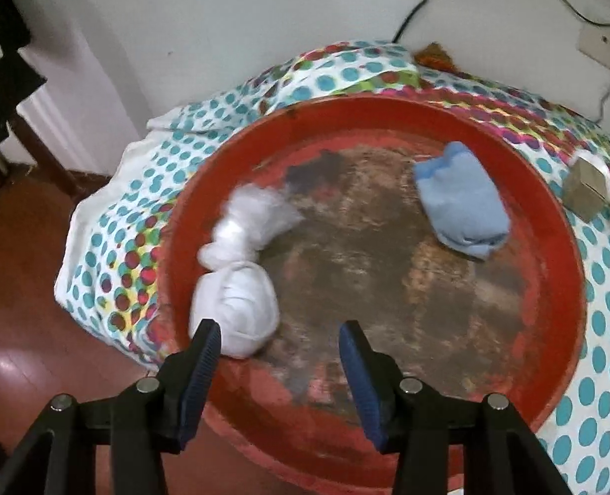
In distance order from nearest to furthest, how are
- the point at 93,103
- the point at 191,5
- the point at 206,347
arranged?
the point at 206,347
the point at 191,5
the point at 93,103

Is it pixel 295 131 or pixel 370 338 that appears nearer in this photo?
pixel 370 338

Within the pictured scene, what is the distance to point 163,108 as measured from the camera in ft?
2.14

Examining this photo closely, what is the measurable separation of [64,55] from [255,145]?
804 millimetres

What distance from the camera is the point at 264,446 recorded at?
0.14m

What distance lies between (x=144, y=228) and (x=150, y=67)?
43.7 centimetres

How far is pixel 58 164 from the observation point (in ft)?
2.26

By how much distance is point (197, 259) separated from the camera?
22.4 centimetres

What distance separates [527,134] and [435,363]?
12.31 inches

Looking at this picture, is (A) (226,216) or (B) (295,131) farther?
(B) (295,131)

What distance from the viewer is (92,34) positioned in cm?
46.0

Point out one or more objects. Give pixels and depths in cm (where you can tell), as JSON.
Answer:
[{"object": "red tray", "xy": [572, 299]}, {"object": "blue cloth", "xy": [463, 210], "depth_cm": 20.0}, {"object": "white tied bag", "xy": [234, 299], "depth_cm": 16.7}]

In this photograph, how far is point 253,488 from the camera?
1.997 feet

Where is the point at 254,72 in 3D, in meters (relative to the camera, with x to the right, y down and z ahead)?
(-0.090, -0.332, 0.504)

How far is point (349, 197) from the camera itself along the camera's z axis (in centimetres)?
25.4

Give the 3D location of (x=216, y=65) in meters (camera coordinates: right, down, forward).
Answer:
(-0.169, -0.362, 0.507)

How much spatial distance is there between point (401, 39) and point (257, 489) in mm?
1011

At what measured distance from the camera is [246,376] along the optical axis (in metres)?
0.18
